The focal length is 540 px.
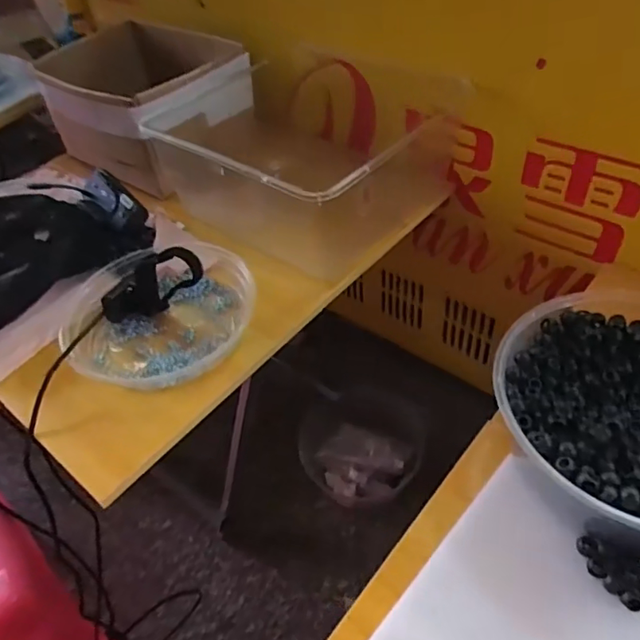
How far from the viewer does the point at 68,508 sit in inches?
53.93

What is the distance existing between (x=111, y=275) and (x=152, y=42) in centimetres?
57.6

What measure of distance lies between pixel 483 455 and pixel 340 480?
637 millimetres

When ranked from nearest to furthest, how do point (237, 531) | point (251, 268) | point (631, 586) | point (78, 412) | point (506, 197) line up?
point (631, 586) < point (78, 412) < point (251, 268) < point (506, 197) < point (237, 531)

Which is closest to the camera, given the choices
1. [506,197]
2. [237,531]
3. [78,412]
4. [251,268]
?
[78,412]

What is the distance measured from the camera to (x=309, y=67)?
933 millimetres

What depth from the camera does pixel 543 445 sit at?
1.432ft

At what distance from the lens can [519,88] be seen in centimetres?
66.5

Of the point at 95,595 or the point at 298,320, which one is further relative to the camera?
the point at 95,595

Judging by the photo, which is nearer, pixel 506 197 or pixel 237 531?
pixel 506 197

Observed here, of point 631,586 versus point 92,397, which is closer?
point 631,586

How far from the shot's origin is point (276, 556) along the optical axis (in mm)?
1109

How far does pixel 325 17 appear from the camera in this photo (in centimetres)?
86.4

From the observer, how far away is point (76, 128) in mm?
958

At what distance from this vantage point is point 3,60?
5.130 ft

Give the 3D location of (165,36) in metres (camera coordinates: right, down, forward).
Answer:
(-0.299, -0.549, 1.040)

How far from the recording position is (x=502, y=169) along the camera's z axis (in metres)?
0.760

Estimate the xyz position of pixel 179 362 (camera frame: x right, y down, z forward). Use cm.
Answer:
(-15.8, 4.8, 60.6)

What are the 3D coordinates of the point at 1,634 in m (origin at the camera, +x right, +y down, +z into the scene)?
(-0.455, 0.448, 0.767)

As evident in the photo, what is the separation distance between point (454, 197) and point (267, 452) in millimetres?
656

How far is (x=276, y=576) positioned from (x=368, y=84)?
940 mm

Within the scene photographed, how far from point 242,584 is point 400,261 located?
746 millimetres

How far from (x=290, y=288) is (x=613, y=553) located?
0.424 meters
